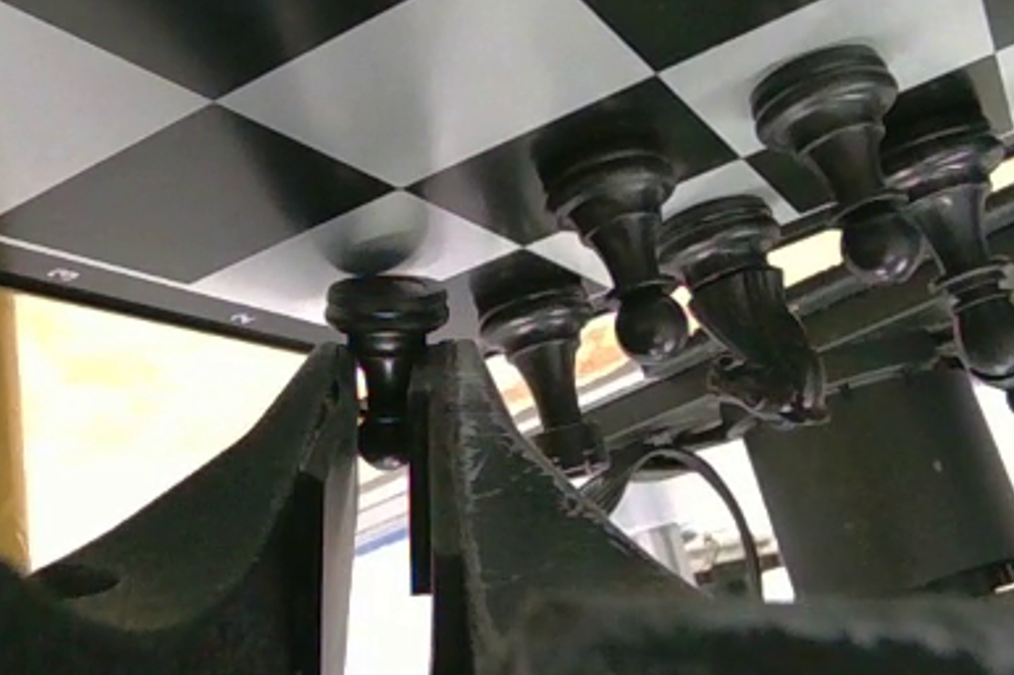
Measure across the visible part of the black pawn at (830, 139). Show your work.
Real size ~ 2.4 cm
Opposite edges: (817, 52), (851, 270)
Size in pixels = sqrt((851 - 817)**2 + (270 - 52)**2) = 221 px
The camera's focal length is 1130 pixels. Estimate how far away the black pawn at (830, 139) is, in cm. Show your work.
Distance from the camera = focal length * real size / size in pixels = 1130 * 2.4 / 221 = 12.3 cm
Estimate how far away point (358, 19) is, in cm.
9.4
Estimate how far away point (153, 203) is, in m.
0.12
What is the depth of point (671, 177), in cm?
13.3
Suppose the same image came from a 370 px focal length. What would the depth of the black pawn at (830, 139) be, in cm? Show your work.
Distance from the camera = focal length * real size / size in pixels = 370 * 2.4 / 221 = 4.0 cm
